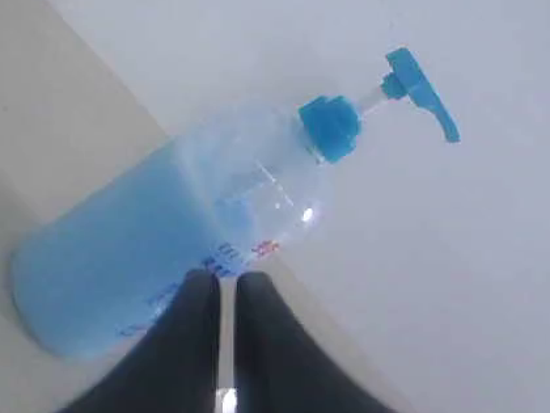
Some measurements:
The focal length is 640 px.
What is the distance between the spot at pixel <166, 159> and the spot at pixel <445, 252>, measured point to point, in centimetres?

It's about 45.5 centimetres.

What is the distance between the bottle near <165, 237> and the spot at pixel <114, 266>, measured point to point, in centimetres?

It's about 3.5 centimetres.

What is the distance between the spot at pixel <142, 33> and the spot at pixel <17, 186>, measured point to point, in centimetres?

It's about 26.3 centimetres.

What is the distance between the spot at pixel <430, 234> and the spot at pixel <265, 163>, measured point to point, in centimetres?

It's about 42.1 centimetres.

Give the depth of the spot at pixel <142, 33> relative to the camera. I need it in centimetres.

About 64.3 centimetres from the camera.

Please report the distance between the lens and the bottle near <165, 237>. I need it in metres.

Maybe 0.337 metres.

